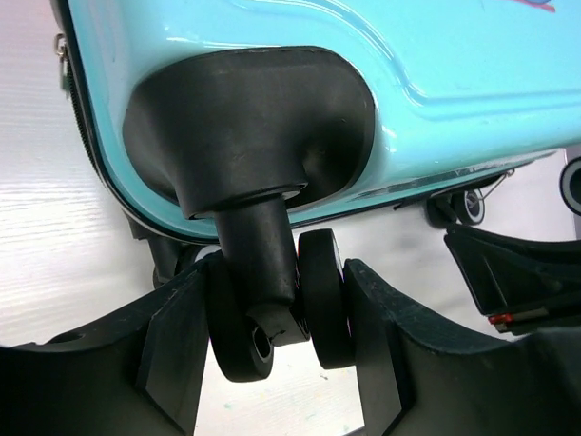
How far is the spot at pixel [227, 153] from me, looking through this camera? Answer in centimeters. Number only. 10.5
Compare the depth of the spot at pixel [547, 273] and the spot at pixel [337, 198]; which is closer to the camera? spot at pixel [337, 198]
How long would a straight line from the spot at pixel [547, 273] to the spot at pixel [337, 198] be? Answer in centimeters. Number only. 24.6
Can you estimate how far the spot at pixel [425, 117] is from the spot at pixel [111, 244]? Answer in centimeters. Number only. 27.5
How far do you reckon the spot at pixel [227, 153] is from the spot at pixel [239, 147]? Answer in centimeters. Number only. 0.4
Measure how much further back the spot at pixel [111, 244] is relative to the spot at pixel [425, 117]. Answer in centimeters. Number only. 17.8
